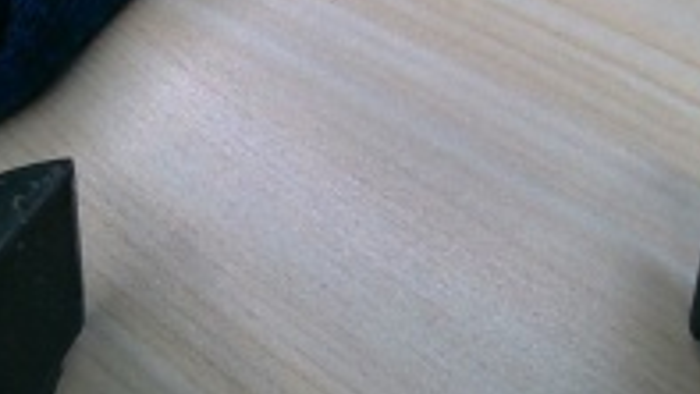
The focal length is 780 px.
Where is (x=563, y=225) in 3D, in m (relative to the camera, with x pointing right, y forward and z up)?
(0.030, 0.113, -0.004)

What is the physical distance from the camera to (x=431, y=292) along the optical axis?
10.8 centimetres

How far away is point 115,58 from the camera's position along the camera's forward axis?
12.1cm

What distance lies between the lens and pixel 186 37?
0.405ft

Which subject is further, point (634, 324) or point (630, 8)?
point (630, 8)

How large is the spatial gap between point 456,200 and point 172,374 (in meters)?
0.046

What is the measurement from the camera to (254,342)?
0.104m

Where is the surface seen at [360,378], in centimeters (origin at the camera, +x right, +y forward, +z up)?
(0.1, 10.3, -2.3)

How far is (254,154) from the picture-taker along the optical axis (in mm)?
115

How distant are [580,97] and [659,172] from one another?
0.016 metres

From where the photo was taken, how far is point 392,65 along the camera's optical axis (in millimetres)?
123

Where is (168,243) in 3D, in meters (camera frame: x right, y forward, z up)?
(-0.026, 0.109, -0.006)

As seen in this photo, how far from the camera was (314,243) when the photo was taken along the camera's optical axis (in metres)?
0.110

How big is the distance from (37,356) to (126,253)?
0.033 m

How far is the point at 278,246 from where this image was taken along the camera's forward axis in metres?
0.110

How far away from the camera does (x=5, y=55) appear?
0.115 meters

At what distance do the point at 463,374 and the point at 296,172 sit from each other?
37 mm

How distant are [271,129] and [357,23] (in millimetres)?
24

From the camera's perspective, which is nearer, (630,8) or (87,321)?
(87,321)
